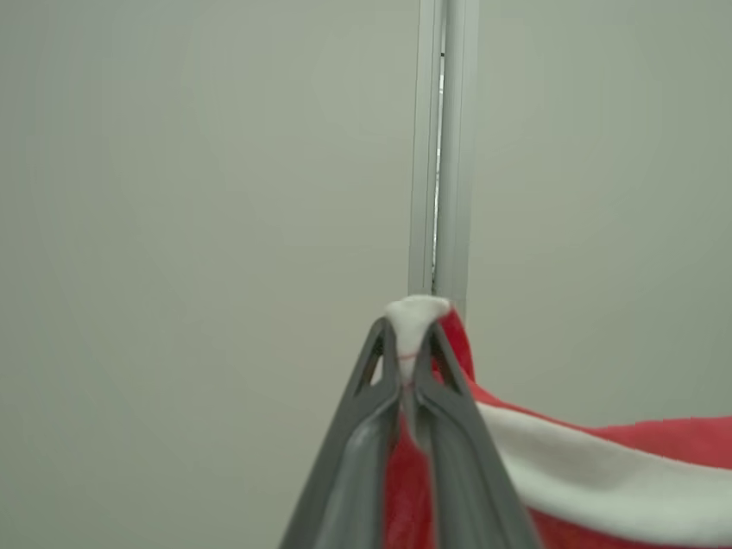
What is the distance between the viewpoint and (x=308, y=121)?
44.7cm

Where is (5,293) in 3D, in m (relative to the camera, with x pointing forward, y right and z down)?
(0.378, -0.301, 0.016)

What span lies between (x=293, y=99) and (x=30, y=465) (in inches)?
16.23

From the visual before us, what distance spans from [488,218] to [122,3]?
415mm

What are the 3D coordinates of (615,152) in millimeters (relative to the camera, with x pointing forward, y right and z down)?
(554, 345, -170)

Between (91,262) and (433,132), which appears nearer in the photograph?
(91,262)

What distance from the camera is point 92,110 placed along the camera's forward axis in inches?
15.54

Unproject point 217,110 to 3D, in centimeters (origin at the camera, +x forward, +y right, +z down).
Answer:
(42.3, -13.9, -15.5)

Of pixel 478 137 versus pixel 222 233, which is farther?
pixel 478 137

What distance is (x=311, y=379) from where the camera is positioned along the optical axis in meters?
0.448

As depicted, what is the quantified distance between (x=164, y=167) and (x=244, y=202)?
0.074 meters

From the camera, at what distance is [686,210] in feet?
1.925

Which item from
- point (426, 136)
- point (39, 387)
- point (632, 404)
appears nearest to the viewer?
point (39, 387)

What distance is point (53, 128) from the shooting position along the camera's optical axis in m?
0.386

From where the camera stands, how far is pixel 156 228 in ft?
1.337

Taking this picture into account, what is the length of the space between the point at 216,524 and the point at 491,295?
38.4 cm

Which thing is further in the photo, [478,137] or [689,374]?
[689,374]

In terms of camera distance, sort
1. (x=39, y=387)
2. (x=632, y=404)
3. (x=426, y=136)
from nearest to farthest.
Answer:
(x=39, y=387) → (x=426, y=136) → (x=632, y=404)

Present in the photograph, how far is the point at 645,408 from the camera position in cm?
56.4

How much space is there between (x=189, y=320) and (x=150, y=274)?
54mm

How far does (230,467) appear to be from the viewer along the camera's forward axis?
1.388 feet

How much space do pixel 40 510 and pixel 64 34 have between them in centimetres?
41.5

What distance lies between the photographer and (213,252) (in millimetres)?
421
